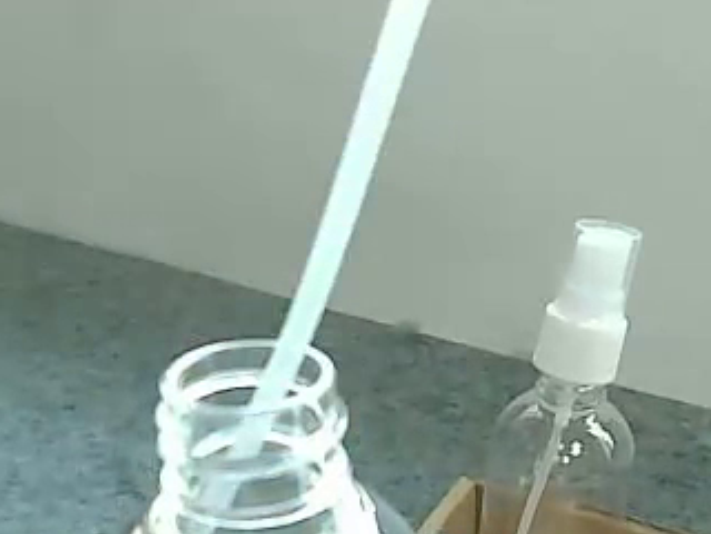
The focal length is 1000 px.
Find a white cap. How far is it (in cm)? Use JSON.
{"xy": [585, 323], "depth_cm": 26.6}
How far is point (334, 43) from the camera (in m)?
0.498
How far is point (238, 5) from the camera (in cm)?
51.8
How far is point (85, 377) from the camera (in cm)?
49.5
